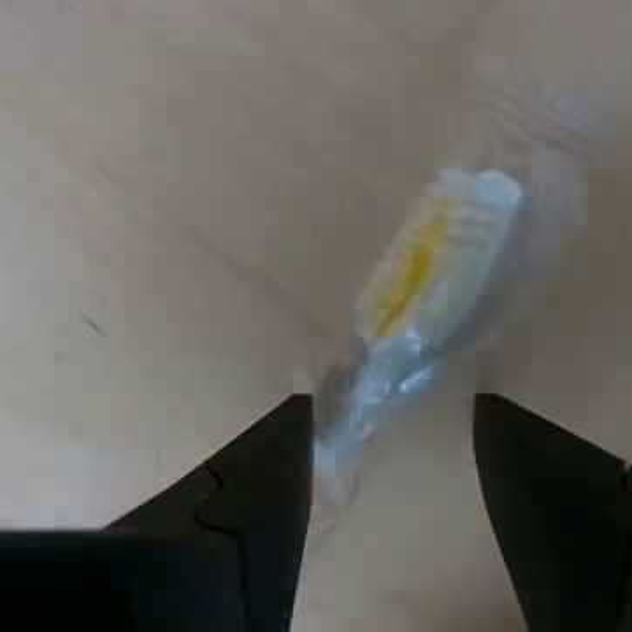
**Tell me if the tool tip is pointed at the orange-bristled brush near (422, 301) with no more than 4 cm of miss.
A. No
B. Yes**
B

